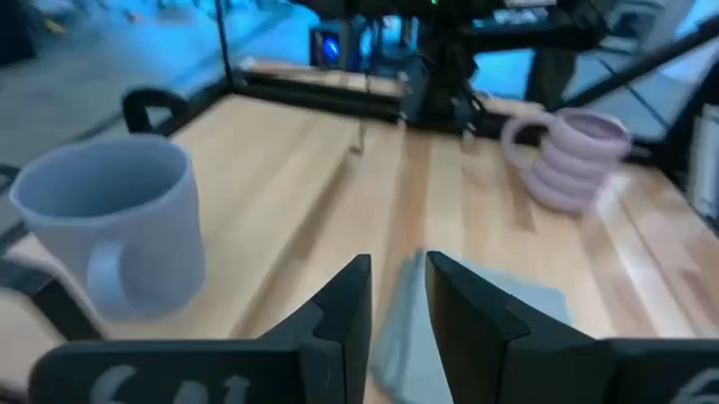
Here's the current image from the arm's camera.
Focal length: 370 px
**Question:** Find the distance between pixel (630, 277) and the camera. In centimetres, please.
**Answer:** 38

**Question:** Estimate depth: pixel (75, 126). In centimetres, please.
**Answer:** 194

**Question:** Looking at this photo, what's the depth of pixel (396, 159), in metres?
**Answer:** 0.51

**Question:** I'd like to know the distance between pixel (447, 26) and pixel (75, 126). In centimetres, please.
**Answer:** 221

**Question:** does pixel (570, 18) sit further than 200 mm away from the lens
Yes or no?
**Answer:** yes

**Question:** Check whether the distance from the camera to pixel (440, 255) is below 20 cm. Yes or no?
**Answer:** yes

